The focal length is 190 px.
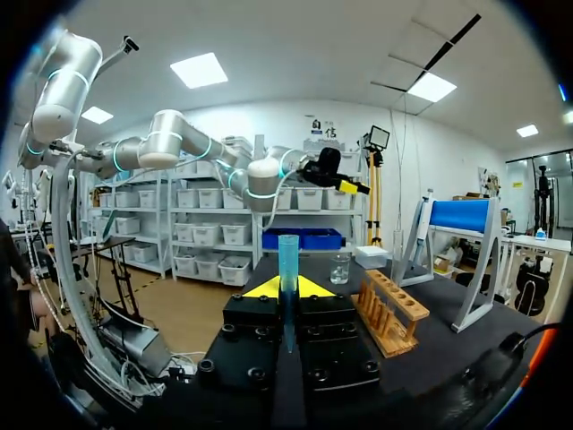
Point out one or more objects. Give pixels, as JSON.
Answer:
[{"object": "bluish tube", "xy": [288, 255]}]

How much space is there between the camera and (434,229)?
74.65 inches

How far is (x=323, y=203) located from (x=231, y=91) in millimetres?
2060

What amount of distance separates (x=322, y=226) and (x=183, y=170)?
1.990 meters

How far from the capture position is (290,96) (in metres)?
2.477

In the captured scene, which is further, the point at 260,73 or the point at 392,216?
the point at 392,216

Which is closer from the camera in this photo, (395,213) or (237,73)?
(237,73)

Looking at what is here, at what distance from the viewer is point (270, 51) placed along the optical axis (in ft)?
4.931

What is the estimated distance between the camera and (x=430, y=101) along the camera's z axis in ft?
6.482

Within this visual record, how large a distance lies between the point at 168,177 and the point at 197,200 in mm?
526

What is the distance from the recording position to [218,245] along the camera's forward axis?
202.9 centimetres

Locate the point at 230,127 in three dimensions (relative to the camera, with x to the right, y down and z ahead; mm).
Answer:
(-901, -1227, 2565)

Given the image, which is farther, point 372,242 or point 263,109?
point 263,109

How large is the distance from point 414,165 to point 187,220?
3.634m

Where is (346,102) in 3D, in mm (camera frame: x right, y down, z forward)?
(871, -1665, 2531)

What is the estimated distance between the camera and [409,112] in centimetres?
248.5

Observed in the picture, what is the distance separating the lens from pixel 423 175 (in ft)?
8.239

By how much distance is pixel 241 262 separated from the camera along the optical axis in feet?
7.069
